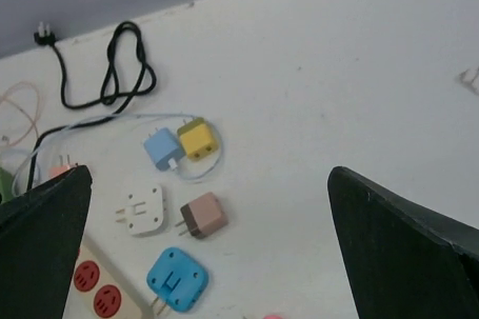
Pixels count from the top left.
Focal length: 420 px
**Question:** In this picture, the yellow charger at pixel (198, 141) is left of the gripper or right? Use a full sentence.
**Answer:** For alignment with the yellow charger at pixel (198, 141), the direction of travel is left.

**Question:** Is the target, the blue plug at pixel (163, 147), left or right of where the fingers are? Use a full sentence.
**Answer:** To grasp the blue plug at pixel (163, 147), the jaws have to slide left.

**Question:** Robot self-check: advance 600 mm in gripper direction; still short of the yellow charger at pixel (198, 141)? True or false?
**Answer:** false

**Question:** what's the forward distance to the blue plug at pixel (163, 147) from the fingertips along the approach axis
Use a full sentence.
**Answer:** Projected onto the approach axis, the distance from the fingertips to the blue plug at pixel (163, 147) comes to 25.1 cm.

